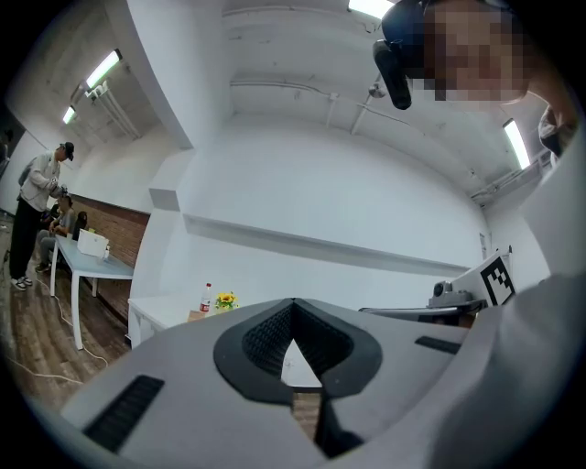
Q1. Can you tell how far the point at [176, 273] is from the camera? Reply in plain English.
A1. Close to 1.07 m.

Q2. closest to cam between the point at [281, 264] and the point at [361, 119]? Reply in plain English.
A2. The point at [281, 264].

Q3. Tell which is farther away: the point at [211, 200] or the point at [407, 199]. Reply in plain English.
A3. The farther one is the point at [407, 199].

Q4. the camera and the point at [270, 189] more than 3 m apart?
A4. No

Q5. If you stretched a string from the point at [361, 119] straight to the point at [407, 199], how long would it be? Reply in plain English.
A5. Estimated: 1.15 m.

